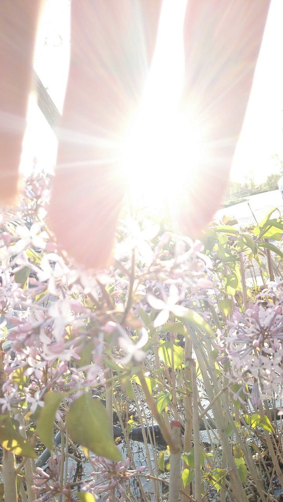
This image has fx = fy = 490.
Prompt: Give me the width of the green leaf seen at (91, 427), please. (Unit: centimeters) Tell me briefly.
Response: Maybe 2.1 centimetres.

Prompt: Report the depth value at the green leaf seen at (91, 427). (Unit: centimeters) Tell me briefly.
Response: 24.7 centimetres, roughly.

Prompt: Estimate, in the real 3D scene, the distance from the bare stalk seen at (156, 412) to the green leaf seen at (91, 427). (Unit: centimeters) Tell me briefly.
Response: It comes to 5.4 centimetres.

